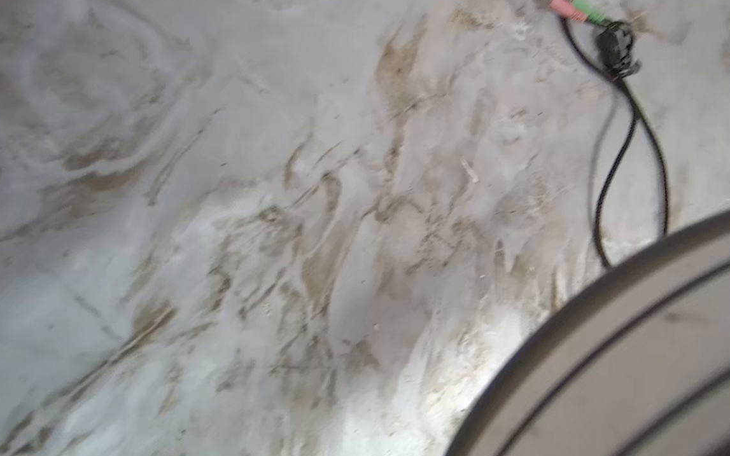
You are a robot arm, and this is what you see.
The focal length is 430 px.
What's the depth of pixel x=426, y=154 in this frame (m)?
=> roughly 0.264m
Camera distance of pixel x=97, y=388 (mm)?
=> roughly 205mm
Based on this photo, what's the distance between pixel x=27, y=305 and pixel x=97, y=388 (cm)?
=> roughly 4.2cm
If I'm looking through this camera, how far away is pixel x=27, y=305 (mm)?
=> roughly 203mm
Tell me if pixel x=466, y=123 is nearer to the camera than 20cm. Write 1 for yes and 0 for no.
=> 0
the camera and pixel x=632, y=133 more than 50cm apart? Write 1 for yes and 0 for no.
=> 0
